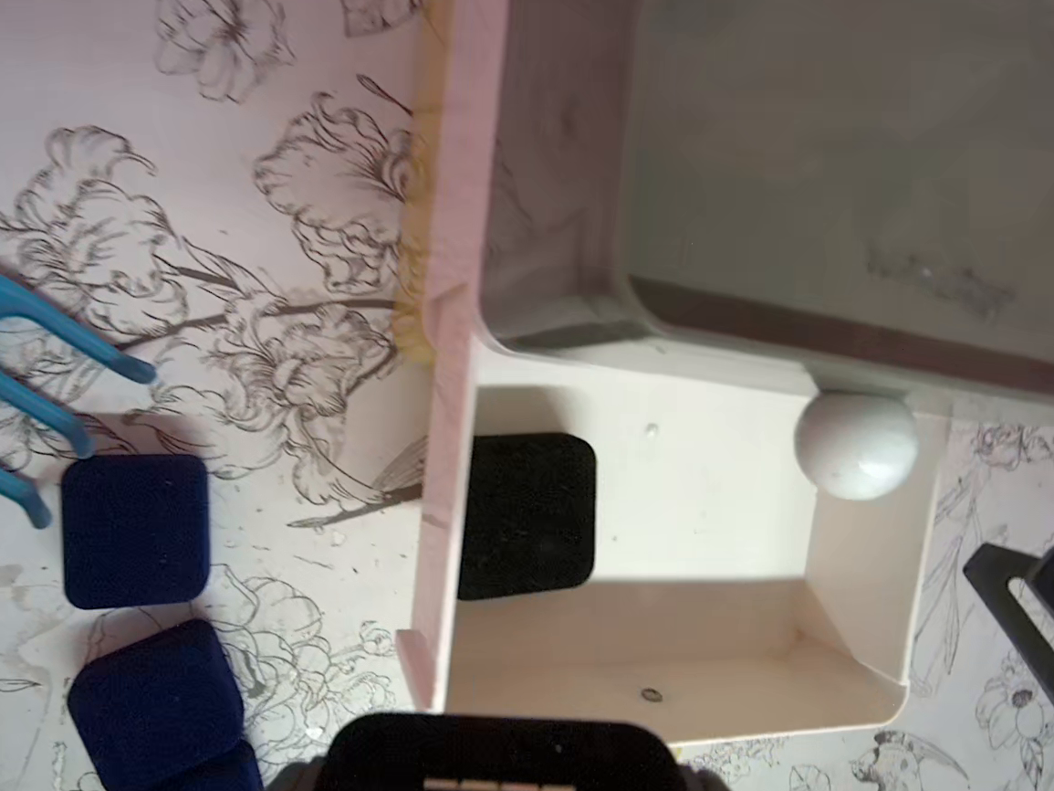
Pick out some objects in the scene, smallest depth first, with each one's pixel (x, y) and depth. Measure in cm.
white ball: [852, 447], 15.3 cm
black square block: [530, 526], 22.3 cm
dark blue square block: [135, 528], 25.1 cm
white plastic box: [725, 596], 27.9 cm

